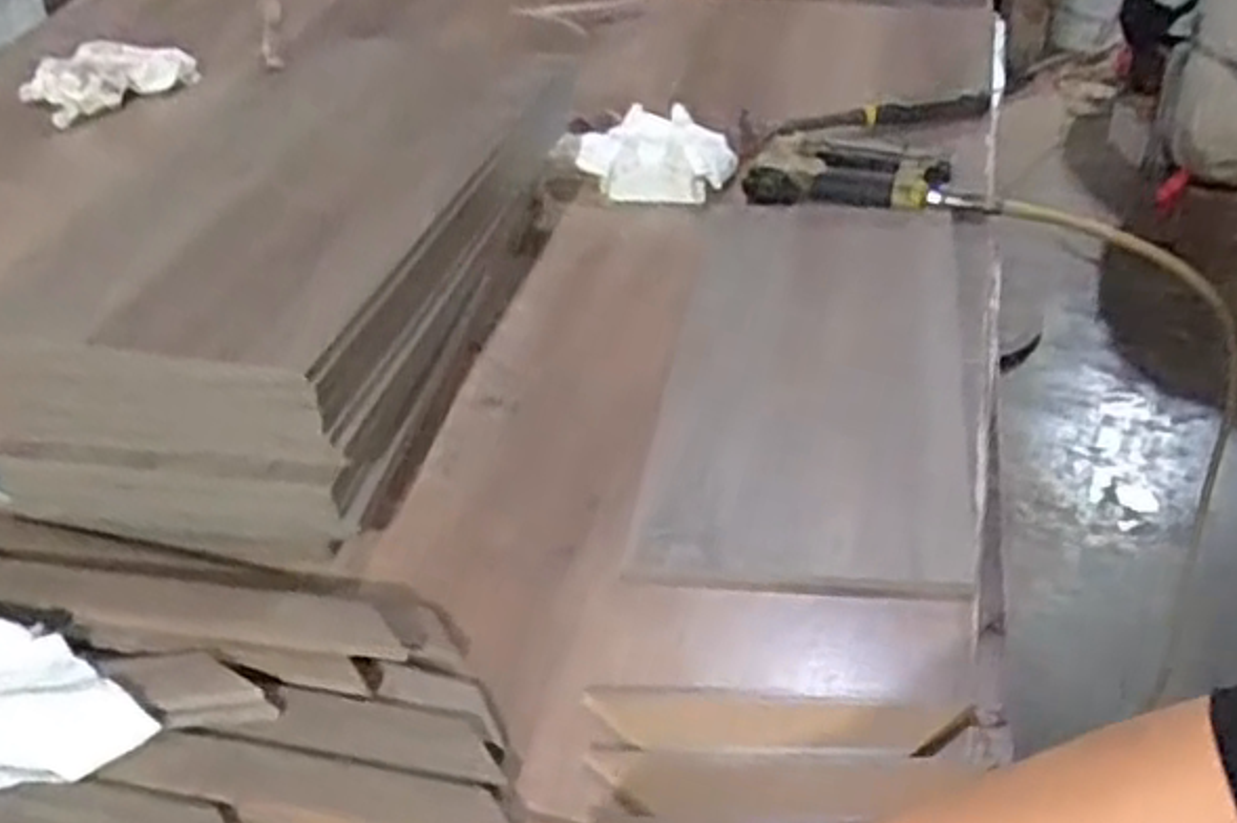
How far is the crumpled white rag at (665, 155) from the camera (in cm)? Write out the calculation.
Edge pixels: (571, 154), (737, 158)
Actual span ~ 17.1 cm
Span in the image = sqrt((737 - 571)**2 + (158 - 154)**2) = 166 px
Focal length ~ 1210 px
Depth = focal length * actual span / span in the image = 1210 * 17.1 / 166 = 124.6 cm
